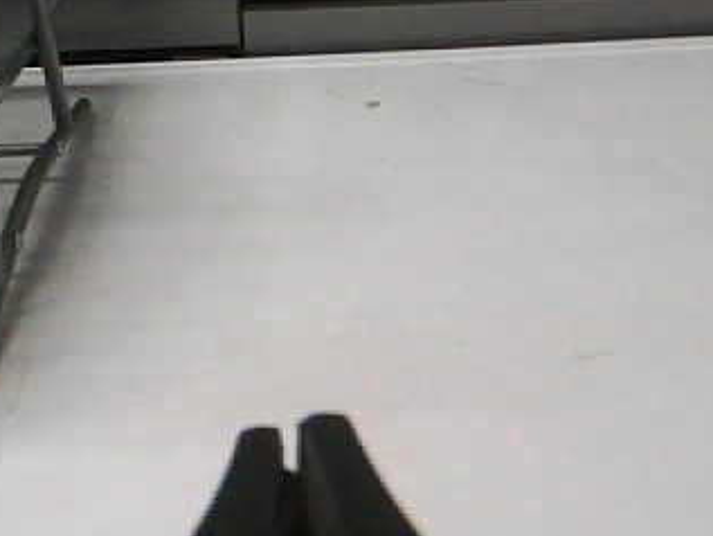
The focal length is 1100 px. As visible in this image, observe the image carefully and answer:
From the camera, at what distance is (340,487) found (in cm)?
9.7

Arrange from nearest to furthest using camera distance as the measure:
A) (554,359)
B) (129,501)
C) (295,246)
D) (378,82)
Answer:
(129,501)
(554,359)
(295,246)
(378,82)

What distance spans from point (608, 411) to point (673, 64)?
36.0cm

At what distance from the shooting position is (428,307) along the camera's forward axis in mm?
478

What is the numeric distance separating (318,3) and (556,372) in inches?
14.55

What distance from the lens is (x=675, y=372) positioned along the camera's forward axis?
43.7 centimetres

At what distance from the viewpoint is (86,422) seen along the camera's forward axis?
16.33 inches

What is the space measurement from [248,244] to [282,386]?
112 mm

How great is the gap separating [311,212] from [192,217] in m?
0.06

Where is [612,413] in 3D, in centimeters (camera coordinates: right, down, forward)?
(9.3, 5.2, 41.6)

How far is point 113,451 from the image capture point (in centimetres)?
40.0

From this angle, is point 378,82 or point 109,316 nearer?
point 109,316

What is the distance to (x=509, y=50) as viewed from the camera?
73.5 centimetres

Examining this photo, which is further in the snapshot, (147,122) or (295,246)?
(147,122)

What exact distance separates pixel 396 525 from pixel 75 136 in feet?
1.89

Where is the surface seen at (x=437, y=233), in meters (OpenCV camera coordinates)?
(0.039, -0.017, 0.532)

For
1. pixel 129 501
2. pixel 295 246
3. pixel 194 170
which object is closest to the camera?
pixel 129 501

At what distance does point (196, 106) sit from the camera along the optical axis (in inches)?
26.19

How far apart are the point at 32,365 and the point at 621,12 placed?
1.540 ft

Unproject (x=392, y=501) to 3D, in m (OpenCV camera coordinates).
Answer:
(0.003, 0.019, 0.093)

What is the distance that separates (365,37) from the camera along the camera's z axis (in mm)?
735

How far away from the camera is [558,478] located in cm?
38.7

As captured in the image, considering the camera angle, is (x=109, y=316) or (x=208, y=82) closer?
(x=109, y=316)
